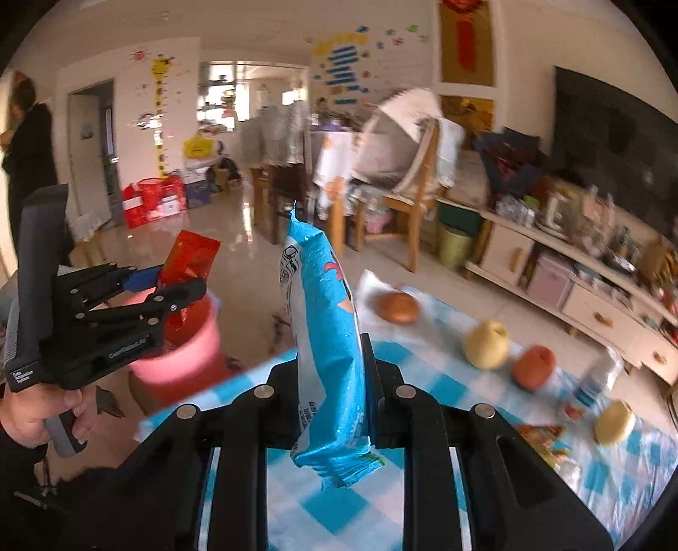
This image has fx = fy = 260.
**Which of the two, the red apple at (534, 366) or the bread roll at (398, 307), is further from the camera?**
Probably the bread roll.

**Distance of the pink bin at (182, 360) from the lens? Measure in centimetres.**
Close to 32.8 centimetres.

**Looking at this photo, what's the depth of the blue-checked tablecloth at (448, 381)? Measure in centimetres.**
The depth is 34.6 centimetres.

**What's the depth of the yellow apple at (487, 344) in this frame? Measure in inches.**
The yellow apple at (487, 344) sits about 13.1 inches away.

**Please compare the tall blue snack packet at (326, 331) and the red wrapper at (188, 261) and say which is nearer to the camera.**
The tall blue snack packet is closer.

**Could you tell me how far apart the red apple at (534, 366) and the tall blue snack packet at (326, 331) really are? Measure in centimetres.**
Straight line: 39.3 centimetres.

